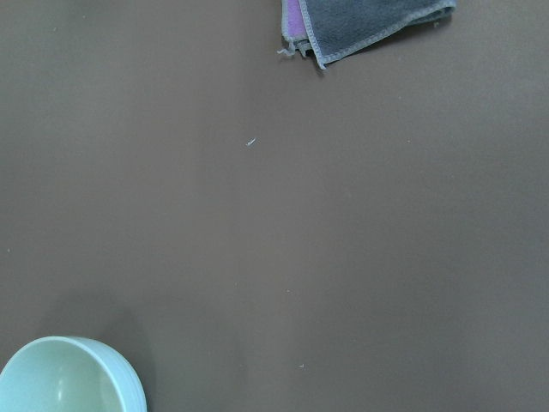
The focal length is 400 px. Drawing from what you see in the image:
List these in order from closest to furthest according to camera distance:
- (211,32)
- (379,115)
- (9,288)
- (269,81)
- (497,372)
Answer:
(497,372), (379,115), (269,81), (211,32), (9,288)

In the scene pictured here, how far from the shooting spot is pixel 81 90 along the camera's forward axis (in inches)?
15.60

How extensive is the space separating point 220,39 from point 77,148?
175 millimetres

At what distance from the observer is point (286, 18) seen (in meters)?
0.325

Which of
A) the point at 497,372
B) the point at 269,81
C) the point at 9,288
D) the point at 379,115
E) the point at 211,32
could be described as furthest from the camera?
the point at 9,288

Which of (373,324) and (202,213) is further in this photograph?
(202,213)

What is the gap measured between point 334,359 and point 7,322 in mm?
324

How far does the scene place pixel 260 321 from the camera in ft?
1.024

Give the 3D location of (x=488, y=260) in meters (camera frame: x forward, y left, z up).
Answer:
(0.268, -0.144, -0.038)

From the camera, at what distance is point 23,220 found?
1.313 feet

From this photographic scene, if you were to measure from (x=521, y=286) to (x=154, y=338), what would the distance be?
28.3cm

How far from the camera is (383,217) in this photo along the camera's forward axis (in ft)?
0.959

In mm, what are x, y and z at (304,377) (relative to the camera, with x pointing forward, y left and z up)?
(297, -22, -129)

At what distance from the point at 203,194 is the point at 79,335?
176 millimetres

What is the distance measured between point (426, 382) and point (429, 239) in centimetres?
9.8

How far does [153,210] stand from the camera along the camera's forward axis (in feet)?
1.161

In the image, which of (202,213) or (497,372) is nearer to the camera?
(497,372)

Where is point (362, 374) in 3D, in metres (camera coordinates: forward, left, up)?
(0.284, -0.062, -0.122)

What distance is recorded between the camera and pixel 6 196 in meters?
0.411

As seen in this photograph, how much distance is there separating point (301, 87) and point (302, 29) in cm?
4.5

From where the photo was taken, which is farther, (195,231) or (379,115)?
(195,231)

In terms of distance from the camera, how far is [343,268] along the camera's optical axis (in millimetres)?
297

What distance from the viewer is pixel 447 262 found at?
0.904 feet
